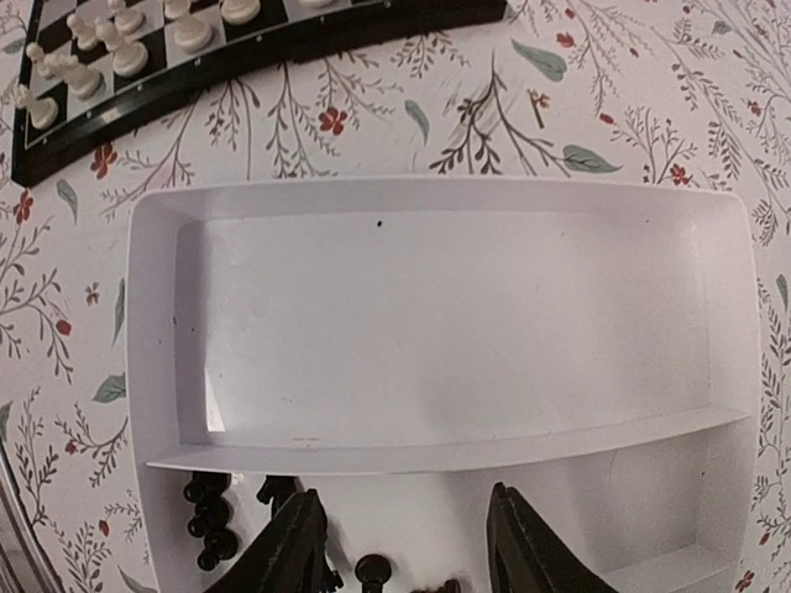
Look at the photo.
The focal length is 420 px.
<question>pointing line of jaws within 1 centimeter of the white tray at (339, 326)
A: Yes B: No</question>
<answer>B</answer>
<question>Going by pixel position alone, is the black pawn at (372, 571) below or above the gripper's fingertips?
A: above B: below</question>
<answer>B</answer>
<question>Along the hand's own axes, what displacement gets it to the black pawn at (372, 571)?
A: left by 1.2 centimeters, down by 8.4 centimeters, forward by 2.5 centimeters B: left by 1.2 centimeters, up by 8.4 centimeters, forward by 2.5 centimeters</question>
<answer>A</answer>
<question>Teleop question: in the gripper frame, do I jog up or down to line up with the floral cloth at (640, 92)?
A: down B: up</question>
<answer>B</answer>
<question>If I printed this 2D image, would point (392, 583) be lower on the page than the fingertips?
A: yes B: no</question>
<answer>A</answer>
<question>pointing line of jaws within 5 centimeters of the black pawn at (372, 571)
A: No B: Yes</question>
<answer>A</answer>
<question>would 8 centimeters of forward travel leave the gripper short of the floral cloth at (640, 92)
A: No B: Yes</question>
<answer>B</answer>
